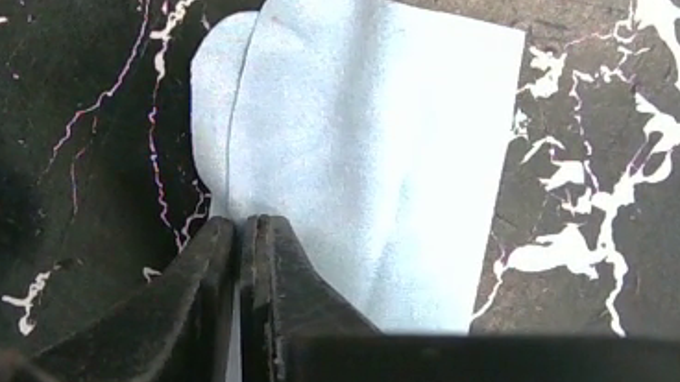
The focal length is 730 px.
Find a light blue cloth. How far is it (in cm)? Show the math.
Position in the image: (353, 111)
Opposite edges: (193, 121), (495, 187)
Size in the image = sqrt((495 - 193)^2 + (187 - 121)^2) = 309 px
True size: about 6.3 cm
Depth = focal length * true size / size in the image = 730 * 6.3 / 309 = 14.9 cm
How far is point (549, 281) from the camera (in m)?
0.154
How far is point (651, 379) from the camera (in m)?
0.033
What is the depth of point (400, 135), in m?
0.146
